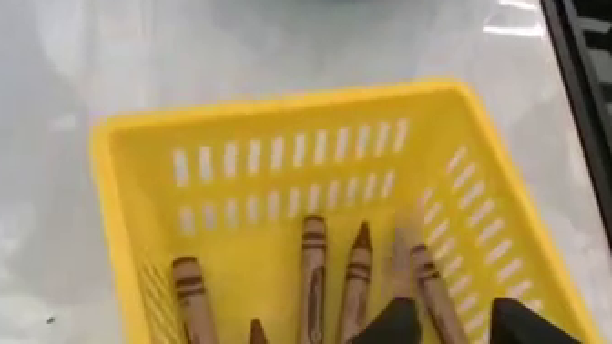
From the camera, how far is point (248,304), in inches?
7.7
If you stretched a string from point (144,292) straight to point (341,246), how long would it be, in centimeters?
8.4
